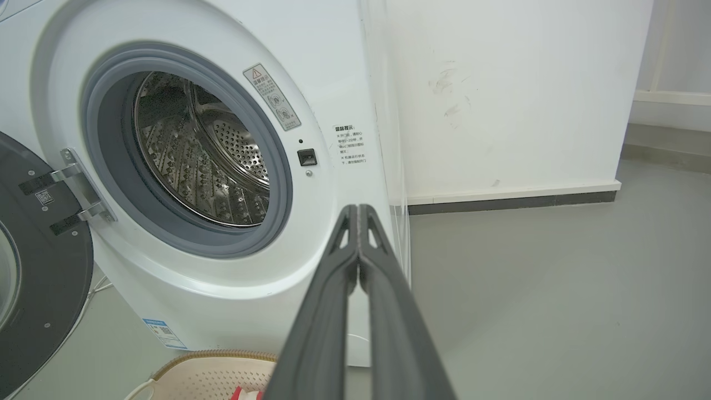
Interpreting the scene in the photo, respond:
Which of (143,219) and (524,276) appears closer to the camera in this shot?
(143,219)

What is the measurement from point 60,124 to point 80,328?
2.670 ft

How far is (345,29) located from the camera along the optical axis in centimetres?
26.5

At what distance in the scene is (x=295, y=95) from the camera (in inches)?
12.73

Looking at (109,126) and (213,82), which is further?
(109,126)

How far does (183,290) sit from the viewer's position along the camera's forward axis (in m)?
0.532

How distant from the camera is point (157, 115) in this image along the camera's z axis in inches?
24.96

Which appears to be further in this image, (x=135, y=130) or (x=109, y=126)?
(x=135, y=130)

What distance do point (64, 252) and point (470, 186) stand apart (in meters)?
1.049

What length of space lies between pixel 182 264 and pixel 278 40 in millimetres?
458

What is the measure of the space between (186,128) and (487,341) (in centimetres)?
94.1

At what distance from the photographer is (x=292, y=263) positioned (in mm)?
468

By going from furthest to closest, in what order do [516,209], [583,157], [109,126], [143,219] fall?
[516,209] → [583,157] → [143,219] → [109,126]

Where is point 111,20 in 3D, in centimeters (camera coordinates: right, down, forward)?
(-29.2, -21.5, 31.4)

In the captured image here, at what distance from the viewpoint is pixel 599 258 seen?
72.3cm

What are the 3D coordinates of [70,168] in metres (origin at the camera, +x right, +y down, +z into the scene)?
(-0.465, -0.048, 0.430)

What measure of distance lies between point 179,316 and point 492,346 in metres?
0.682

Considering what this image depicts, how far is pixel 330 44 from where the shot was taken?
0.274 metres

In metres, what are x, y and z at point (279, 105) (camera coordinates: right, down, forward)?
(-0.091, -0.113, 0.335)

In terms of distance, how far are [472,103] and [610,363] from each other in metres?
0.713

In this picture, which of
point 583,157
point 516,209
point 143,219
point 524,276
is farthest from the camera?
point 516,209

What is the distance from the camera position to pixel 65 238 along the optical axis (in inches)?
16.91

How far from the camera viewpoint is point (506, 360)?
1.794 feet
